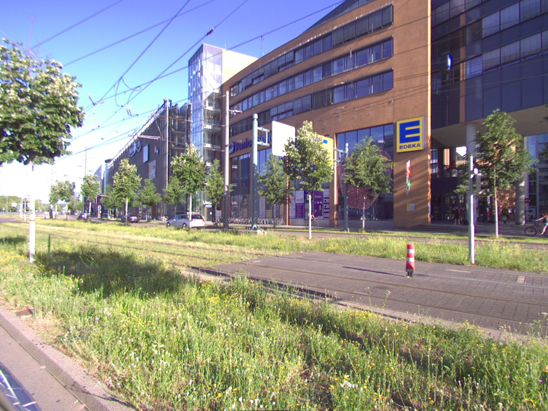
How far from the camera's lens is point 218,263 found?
11.3 m

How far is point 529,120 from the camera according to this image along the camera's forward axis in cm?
3122

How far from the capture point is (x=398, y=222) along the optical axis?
109ft

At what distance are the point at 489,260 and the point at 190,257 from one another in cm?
1014

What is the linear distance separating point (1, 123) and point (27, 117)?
1013 millimetres

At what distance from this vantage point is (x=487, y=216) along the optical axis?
37.4 m

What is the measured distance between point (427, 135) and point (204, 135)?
121 ft

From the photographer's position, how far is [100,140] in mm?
21226

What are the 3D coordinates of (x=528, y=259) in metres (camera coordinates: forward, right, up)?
(11.13, 8.26, -1.69)

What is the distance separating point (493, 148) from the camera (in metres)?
21.9

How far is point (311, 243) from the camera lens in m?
15.4

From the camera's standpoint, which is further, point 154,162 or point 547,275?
point 154,162

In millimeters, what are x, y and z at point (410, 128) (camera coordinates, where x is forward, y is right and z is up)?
(32521, 12945, 7052)

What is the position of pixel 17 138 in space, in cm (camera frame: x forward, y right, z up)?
(817, -616, 156)

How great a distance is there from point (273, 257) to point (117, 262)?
5.32 m

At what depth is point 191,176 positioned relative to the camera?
24.8m

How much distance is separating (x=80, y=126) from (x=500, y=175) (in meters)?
25.2

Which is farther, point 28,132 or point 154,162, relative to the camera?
point 154,162

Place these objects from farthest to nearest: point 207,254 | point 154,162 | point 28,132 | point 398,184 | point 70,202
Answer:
point 154,162 → point 70,202 → point 398,184 → point 207,254 → point 28,132

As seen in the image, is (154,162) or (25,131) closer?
(25,131)

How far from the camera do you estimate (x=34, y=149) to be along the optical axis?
325 inches

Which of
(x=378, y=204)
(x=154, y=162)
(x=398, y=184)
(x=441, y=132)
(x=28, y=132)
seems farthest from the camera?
(x=154, y=162)

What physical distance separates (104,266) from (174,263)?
9.69 ft
